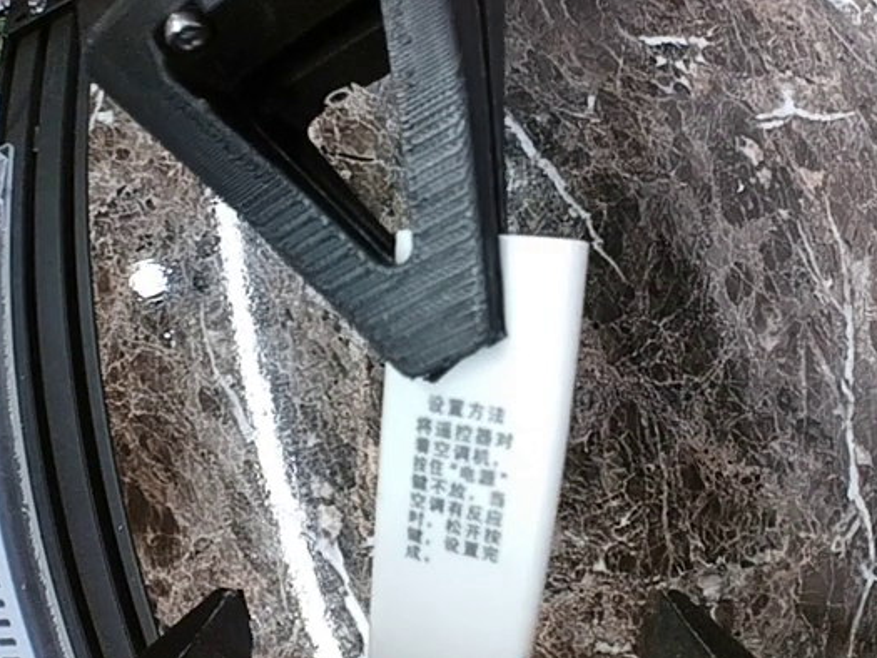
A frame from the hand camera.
the white strip located at (x=471, y=441) distance (gripper tips): 4.0 centimeters
